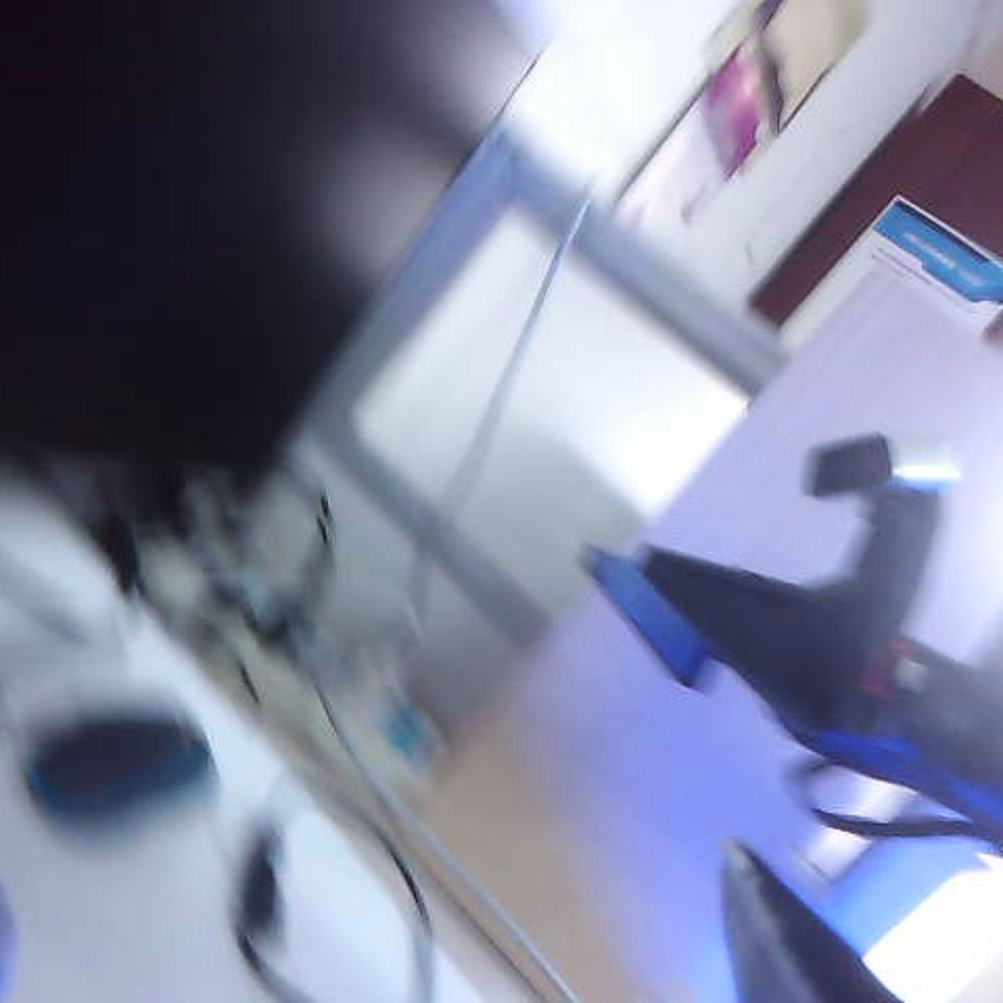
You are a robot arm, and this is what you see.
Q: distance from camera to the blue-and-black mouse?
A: The camera's distance to the blue-and-black mouse comes out to 0.438 m.
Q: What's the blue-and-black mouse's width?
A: In reality, the blue-and-black mouse is 0.048 m wide.
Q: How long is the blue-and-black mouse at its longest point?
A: The true length of the blue-and-black mouse, not its pixel size, is 0.082 m.
